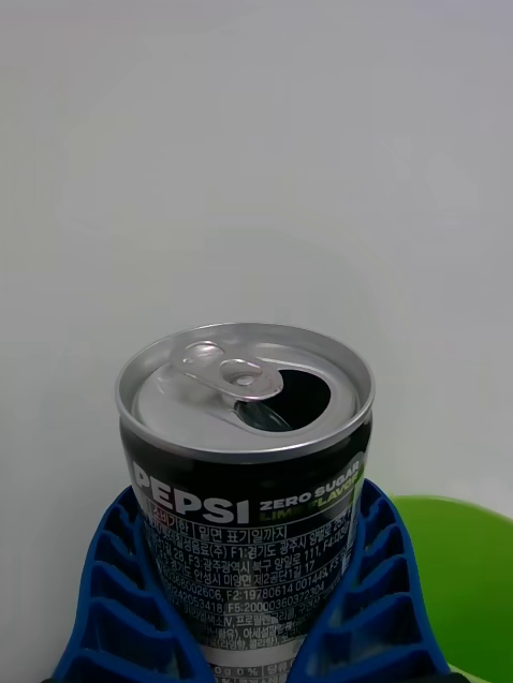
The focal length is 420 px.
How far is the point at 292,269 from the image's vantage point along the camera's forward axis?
0.848ft

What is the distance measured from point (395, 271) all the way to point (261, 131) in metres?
0.140

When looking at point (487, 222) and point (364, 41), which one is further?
point (487, 222)

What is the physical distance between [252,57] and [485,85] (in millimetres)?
203

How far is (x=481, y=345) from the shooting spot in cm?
39.0

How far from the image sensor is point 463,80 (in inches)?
11.96

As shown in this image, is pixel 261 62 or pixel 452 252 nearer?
pixel 261 62

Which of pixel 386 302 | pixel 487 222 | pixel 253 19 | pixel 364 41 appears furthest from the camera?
pixel 487 222

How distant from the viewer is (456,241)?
340 millimetres

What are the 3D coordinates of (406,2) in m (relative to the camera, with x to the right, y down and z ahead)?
(0.093, -0.210, 0.260)

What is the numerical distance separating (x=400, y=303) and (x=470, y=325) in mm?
102

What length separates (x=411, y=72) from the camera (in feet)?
0.903

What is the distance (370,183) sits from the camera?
275 millimetres

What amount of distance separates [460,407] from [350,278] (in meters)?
0.204

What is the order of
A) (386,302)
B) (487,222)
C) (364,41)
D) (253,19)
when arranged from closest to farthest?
(253,19), (364,41), (386,302), (487,222)

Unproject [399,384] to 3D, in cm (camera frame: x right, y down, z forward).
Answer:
(11.6, 3.5, 34.2)

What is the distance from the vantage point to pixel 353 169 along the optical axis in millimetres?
265

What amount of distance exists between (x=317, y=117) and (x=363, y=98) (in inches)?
1.47

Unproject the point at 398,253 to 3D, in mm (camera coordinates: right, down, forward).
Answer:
(103, -63, 304)

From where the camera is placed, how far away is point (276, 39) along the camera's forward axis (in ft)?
0.748

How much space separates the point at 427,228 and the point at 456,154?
0.061 m

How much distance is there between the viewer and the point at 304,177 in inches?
9.82

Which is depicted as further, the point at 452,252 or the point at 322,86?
the point at 452,252
